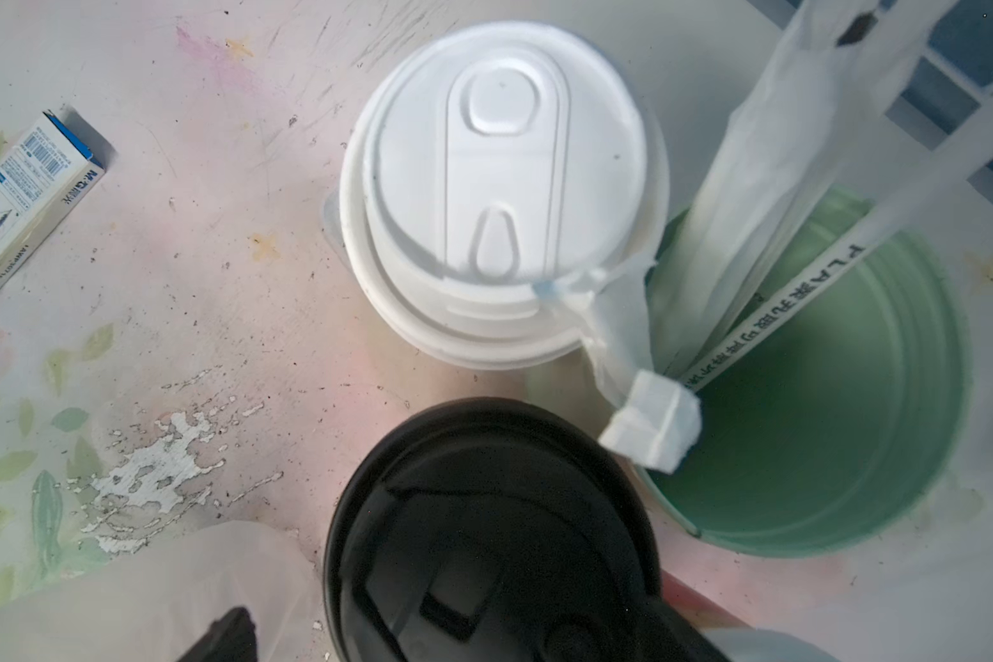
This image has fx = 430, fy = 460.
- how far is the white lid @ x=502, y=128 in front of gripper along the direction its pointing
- 62 mm
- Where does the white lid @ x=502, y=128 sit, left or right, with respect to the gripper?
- right
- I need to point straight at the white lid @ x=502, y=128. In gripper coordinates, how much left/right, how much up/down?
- 16 mm to the right / 91 mm up
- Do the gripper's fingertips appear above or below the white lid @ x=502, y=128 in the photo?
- below
